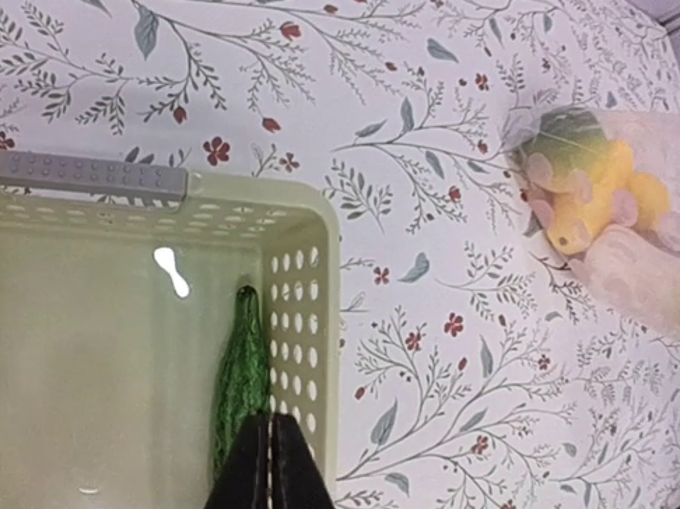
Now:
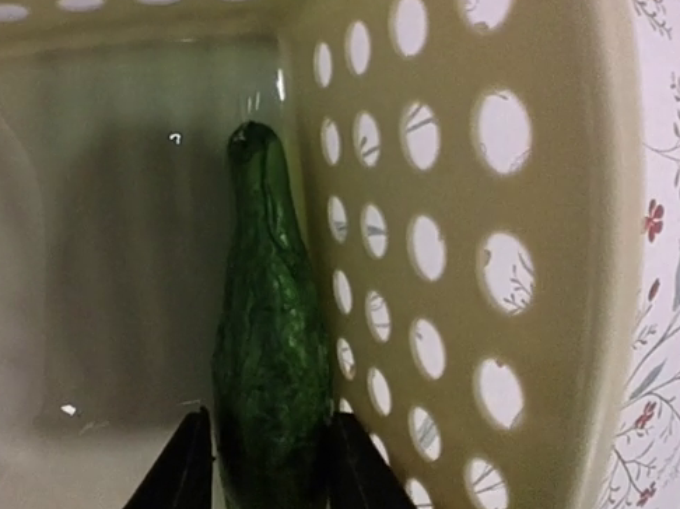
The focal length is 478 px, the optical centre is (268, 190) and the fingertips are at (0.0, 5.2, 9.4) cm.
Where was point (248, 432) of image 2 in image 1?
[230, 401]
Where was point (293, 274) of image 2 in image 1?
[255, 342]
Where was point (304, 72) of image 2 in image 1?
[267, 265]
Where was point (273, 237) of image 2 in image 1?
[250, 328]
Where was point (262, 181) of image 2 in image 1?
[248, 308]
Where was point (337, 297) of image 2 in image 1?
[271, 350]
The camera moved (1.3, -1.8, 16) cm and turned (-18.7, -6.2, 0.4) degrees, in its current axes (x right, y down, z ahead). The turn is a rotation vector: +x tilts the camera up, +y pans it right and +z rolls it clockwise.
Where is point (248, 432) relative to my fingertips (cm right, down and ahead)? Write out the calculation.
Match in image 1: (230, 401)
Lens distortion: noticeable, but triangulation still works here
Corrected for the turn = (230, 401) rotated by (18.7, 6.2, -0.4) degrees = (284, 232)
Disparity in y = 232 − 432 = -200 px
Pixels from centre = 232 − 190 = 42 px
Depth = (focal length × move down − pixels from centre × move ahead) ÷ disparity = (478 × (-1.8) − 42 × 16) ÷ (-200) = (-860.4 − 672) ÷ (-200) = -1532.4 ÷ (-200) = 7.7 cm
Right of the camera ≈ -0.3 cm
Down from the camera ≈ 4.2 cm
Offset = (right, down, depth) − fingertips = (-0.3, 4.2, 7.7) − (0.0, 5.2, 9.4) = (-0.3, -1.0, -1.7) cm
Between the fingers? maybe
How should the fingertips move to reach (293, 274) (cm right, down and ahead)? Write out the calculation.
Match in image 1: (255, 342)
Lens distortion: too large to triangulate
Depth by eye ≈ 8.6 cm
Right of the camera = (x − centre x) × depth ÷ focal length = (293 − 268) × 8.6 ÷ 478 = 0.4 cm
Down from the camera = (y − centre y) × depth ÷ focal length = (274 − 190) × 8.6 ÷ 478 = 1.5 cm
Offset = (right, down, depth) − fingertips = (0.4, 1.5, 8.6) − (0.0, 5.2, 9.4) = (0.4, -3.7, -0.8) cm
Between the fingers? no
